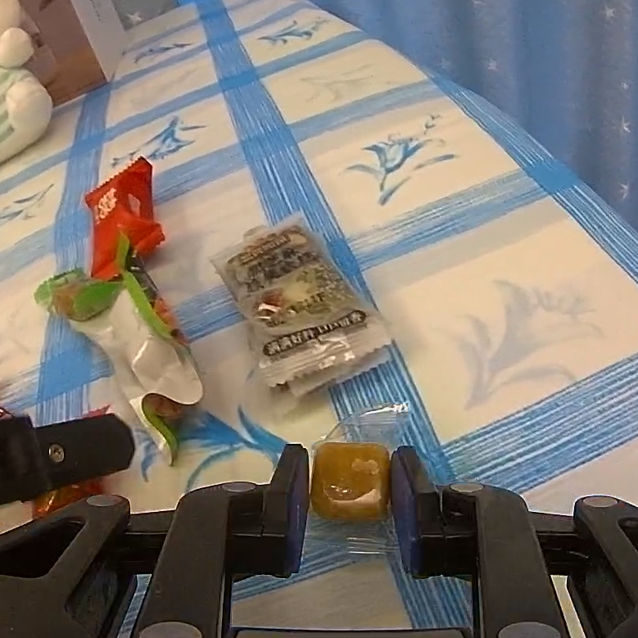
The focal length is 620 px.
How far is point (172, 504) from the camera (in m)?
0.19
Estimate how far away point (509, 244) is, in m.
0.24
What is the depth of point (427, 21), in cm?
68.5
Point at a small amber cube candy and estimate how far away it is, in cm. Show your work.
Pixel: (352, 473)
Edges: (349, 442), (349, 520)
Size in the image = 520 - 442 = 78 px
Real size ≈ 1.8 cm
Distance from the camera = focal length × real size / size in the image = 620 × 1.8 / 78 = 14.3 cm
